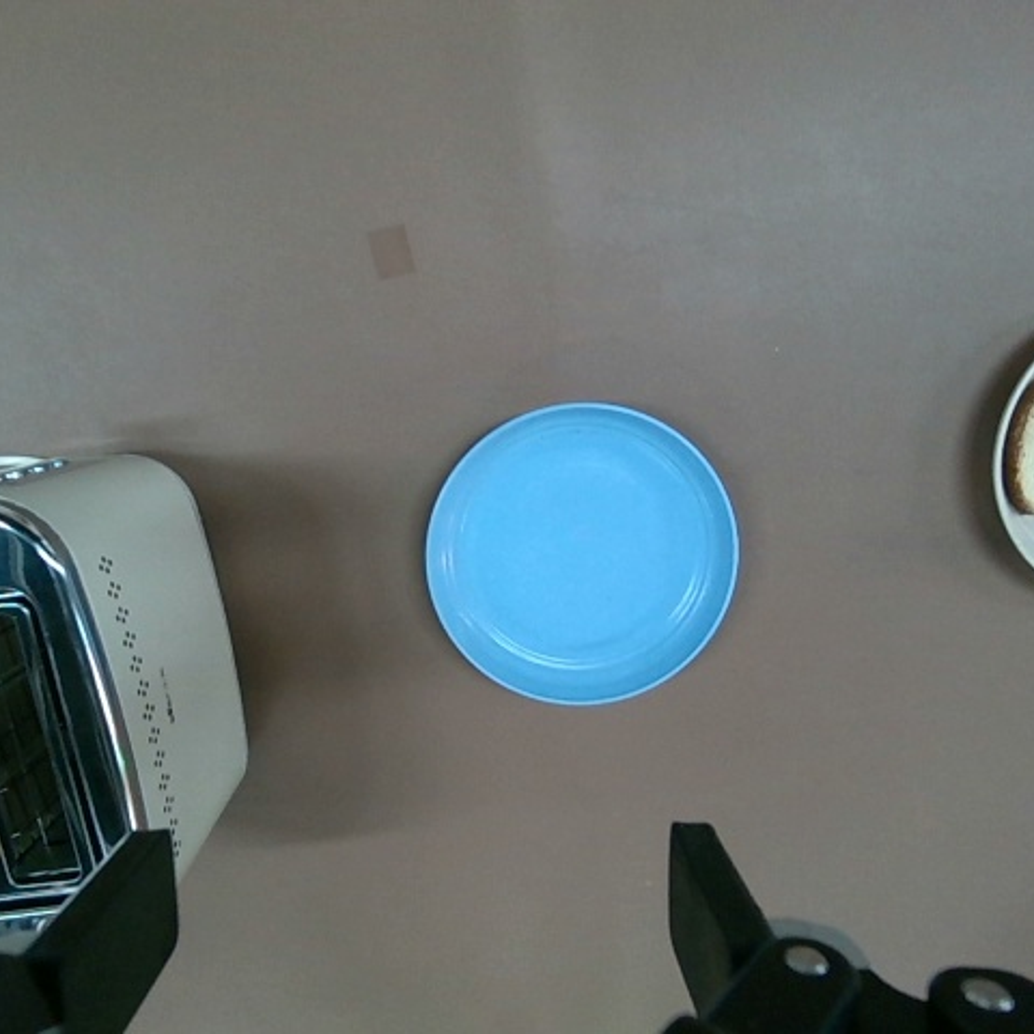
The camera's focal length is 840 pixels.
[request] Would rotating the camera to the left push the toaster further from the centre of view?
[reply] no
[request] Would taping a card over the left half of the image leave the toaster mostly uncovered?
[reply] no
